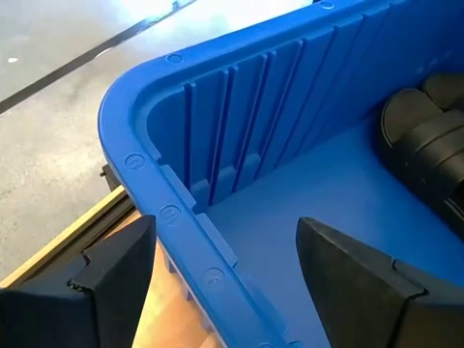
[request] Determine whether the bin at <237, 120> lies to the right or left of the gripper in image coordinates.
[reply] right
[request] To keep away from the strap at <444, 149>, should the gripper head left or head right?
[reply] left
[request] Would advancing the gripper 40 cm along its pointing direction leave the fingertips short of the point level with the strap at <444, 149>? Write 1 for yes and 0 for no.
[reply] 0
